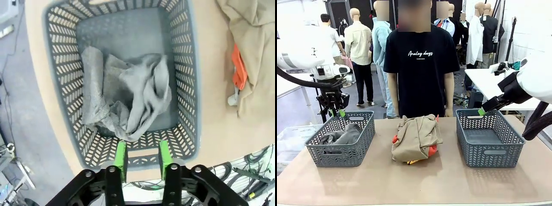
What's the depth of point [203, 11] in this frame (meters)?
0.286 m
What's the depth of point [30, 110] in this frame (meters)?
1.329 m
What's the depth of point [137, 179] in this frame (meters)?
0.440 m
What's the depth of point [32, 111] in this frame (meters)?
1.332 m
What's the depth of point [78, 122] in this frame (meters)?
0.278 m
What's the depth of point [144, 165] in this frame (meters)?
0.270 m
